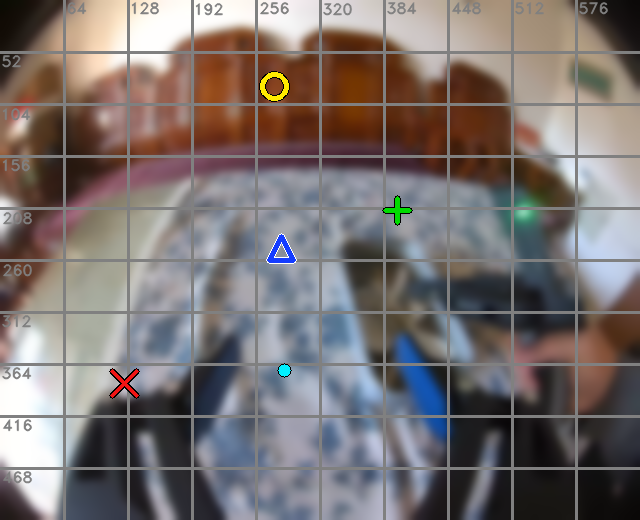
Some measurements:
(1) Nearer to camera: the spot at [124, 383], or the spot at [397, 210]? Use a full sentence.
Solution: Of the spot at [124, 383] and the spot at [397, 210], the shallower in depth is the spot at [124, 383].
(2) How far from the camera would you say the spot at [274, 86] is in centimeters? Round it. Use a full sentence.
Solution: Along the camera's viewing axis, the spot at [274, 86] is 94 centimetres out.
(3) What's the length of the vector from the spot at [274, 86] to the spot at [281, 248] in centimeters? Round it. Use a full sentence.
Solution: The straight-line distance between the spot at [274, 86] and the spot at [281, 248] is 104 centimetres.
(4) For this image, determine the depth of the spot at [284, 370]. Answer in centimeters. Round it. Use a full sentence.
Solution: Judging by eye, the spot at [284, 370] is 26 centimetres from the camera.
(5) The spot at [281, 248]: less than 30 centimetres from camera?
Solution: Nope
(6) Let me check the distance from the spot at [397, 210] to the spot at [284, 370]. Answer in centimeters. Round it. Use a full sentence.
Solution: A string stretched from the spot at [397, 210] to the spot at [284, 370] would measure 40 centimetres.
